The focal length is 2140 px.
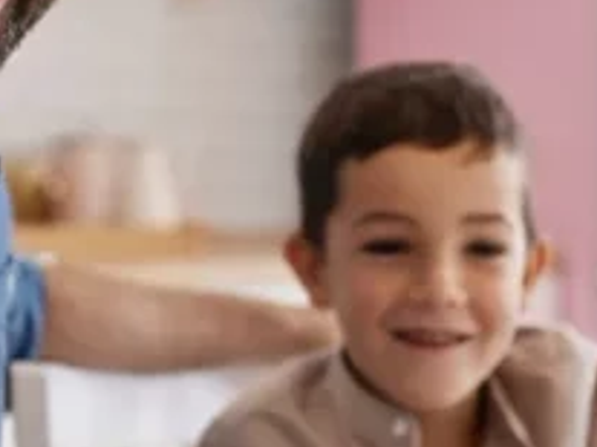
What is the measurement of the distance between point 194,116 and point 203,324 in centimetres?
248

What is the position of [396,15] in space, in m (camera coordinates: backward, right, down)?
(-3.98, 0.18, -0.38)

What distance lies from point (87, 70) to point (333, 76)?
2.03 feet

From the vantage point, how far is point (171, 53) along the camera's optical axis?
3.82 metres

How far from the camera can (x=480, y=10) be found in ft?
12.6

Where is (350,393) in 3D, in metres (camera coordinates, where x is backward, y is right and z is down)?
(-1.33, 0.03, 0.10)

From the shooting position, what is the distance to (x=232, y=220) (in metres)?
3.92

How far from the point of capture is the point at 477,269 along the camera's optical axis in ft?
4.37

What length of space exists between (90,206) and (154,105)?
45 centimetres

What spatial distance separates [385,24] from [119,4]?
1.78 feet

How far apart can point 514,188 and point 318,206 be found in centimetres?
13

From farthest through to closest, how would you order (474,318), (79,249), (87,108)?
1. (87,108)
2. (79,249)
3. (474,318)

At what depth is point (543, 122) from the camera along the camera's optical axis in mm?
3745

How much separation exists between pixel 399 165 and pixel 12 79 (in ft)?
7.47

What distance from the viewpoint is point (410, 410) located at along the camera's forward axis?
1340mm

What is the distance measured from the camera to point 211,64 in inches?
153

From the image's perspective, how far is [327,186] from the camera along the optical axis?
1.38 meters

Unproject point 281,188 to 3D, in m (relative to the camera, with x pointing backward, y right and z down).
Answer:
(-4.00, -0.03, -0.06)

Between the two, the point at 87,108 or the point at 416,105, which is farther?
the point at 87,108

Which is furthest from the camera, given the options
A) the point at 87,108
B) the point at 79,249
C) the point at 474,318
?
the point at 87,108

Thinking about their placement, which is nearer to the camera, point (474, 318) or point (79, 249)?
point (474, 318)

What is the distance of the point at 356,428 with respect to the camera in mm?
1324
